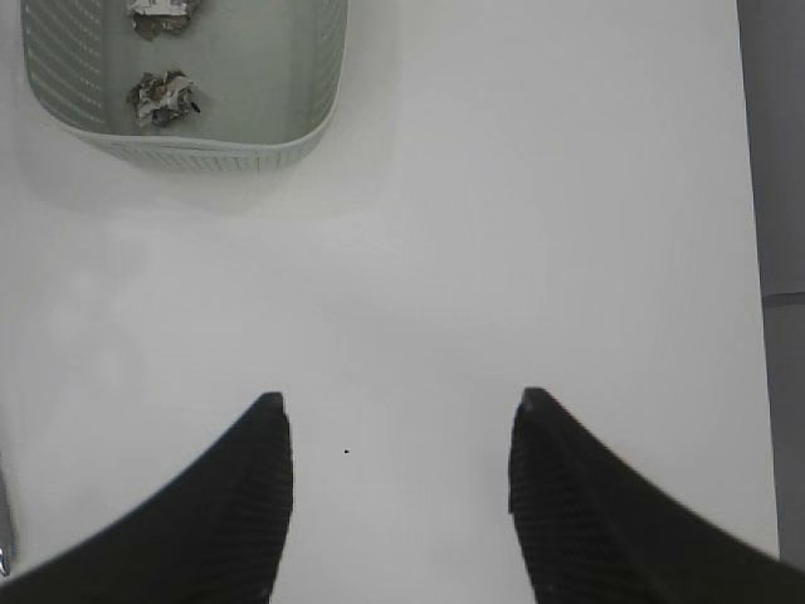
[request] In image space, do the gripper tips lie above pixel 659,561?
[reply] Yes
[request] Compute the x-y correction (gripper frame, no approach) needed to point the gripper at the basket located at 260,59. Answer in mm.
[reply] left by 84; up by 36
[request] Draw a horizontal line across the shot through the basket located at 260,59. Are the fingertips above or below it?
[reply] Below
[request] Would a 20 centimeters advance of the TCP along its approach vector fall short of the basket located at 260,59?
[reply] Yes
